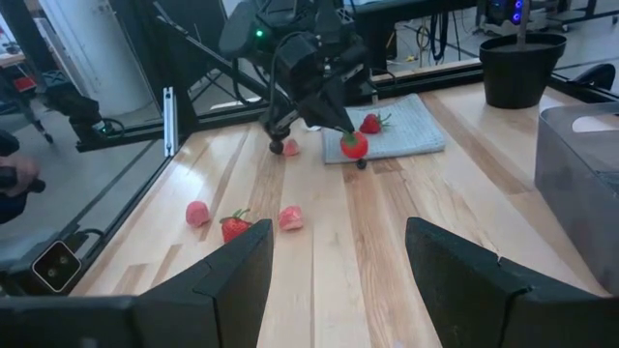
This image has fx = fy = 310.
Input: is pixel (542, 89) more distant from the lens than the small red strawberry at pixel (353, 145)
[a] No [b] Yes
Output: b
